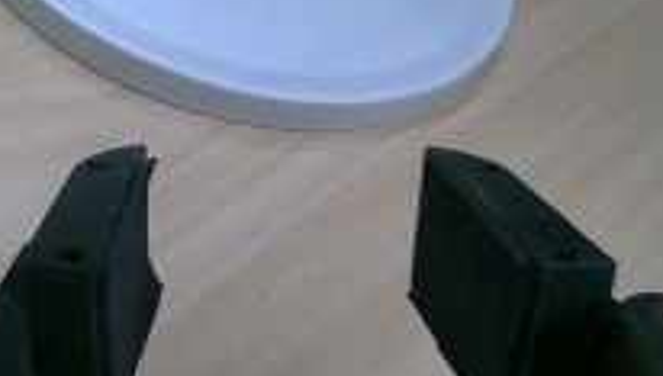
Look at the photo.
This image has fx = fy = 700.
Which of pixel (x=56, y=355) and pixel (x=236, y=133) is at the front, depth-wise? Pixel (x=56, y=355)
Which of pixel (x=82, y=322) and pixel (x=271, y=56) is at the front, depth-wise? Pixel (x=82, y=322)
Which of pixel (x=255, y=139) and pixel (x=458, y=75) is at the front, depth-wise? Pixel (x=255, y=139)
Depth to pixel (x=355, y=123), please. ~21.7 cm
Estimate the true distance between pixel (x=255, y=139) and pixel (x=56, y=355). ~13.3 cm
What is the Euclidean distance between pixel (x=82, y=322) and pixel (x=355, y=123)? ~15.1 cm
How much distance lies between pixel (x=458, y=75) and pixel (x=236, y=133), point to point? ~7.9 cm
